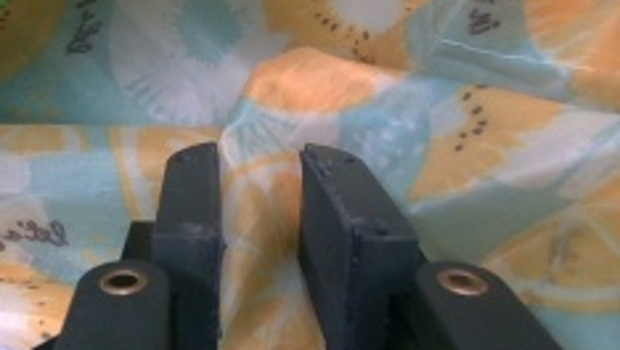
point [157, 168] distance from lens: 10 centimetres
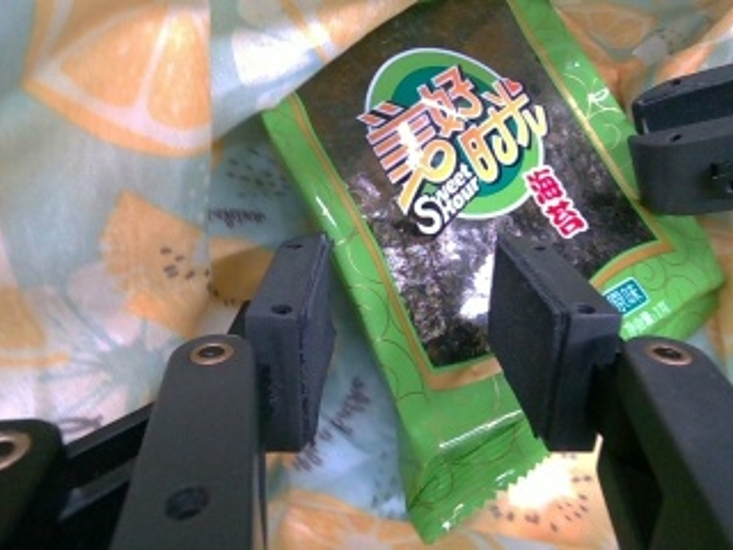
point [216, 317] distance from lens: 11 centimetres
